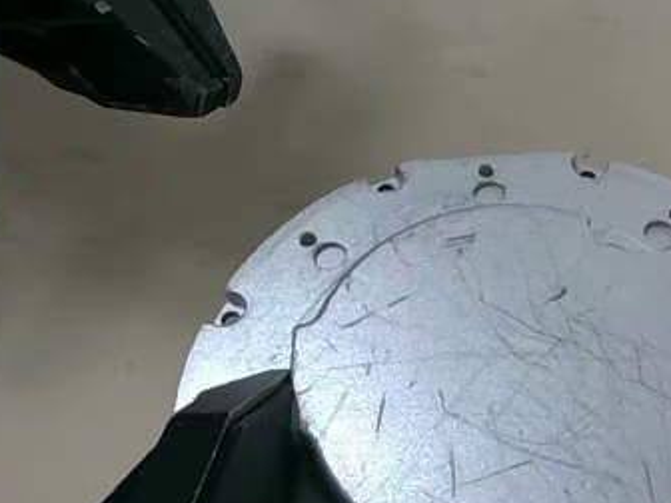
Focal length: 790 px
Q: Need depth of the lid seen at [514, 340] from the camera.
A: Around 9.8 cm.
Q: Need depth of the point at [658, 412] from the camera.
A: Around 8.9 cm.
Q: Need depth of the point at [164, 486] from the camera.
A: Around 7.2 cm.
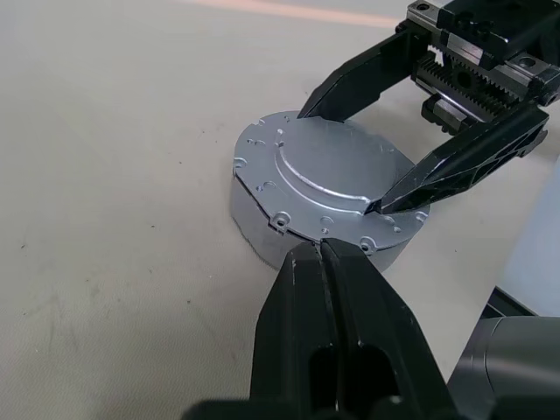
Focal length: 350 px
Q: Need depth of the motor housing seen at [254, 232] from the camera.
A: Around 14.3 cm.
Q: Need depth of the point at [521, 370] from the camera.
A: Around 28.2 cm.
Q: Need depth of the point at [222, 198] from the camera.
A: Around 17.4 cm.
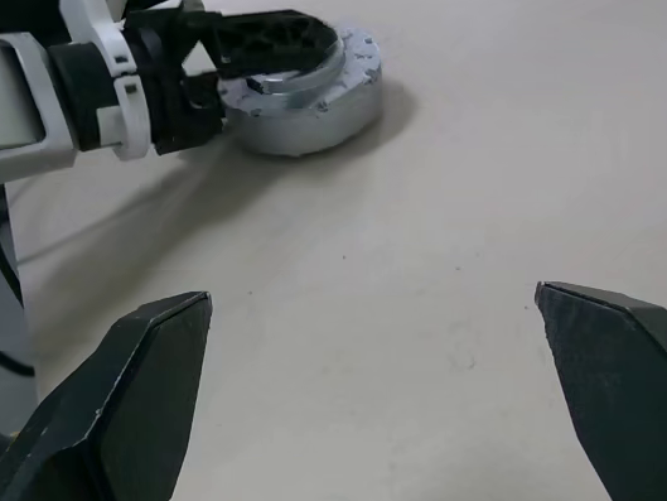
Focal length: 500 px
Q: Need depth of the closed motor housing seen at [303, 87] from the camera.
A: Around 24.8 cm.
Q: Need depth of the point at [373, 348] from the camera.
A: Around 18.8 cm.
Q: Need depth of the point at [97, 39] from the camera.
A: Around 21.2 cm.
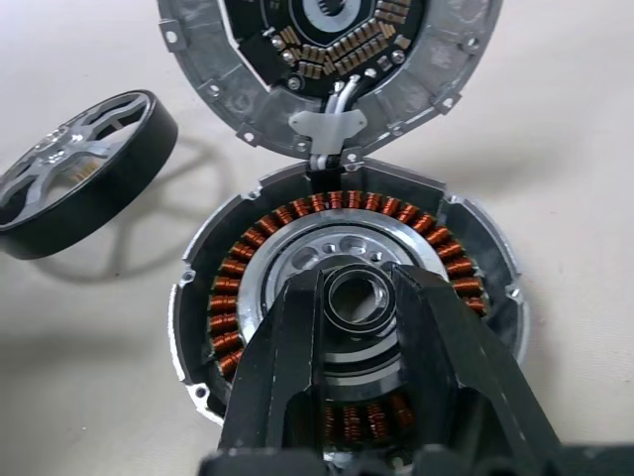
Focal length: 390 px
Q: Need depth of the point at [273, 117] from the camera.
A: Around 12.3 cm.
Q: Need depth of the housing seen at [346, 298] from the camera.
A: Around 11.0 cm.
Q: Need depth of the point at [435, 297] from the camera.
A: Around 7.9 cm.
